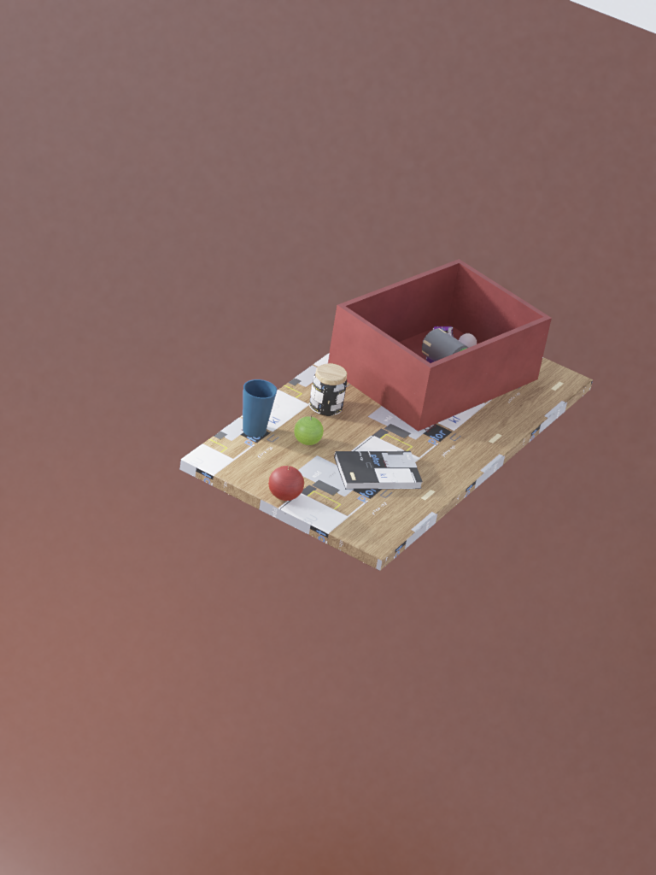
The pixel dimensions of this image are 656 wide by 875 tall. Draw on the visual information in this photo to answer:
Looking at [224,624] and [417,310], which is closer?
[417,310]

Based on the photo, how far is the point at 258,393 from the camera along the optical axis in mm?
5365

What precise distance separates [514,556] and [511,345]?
3.844 feet

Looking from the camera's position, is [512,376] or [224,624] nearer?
[512,376]

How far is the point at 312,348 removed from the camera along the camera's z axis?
732.5 centimetres

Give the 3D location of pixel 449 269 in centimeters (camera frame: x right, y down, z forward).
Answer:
(28.6, -39.4, 575.9)

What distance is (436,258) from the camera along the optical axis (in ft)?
25.826

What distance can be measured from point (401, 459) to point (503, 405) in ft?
1.248

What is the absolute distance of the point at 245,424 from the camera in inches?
210.68

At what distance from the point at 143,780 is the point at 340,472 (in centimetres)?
93.5

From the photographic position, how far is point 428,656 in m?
6.202

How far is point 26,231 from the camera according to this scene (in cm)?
765.4

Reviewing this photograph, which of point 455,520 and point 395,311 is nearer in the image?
point 395,311

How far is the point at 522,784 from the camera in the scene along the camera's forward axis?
5.853 m

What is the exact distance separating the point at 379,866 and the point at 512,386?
1135 millimetres

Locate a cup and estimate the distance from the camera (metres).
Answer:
[257,407], 5.307 metres

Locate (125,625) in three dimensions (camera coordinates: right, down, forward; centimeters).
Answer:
(-50.8, 46.9, 613.8)

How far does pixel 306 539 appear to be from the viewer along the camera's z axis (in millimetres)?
6536
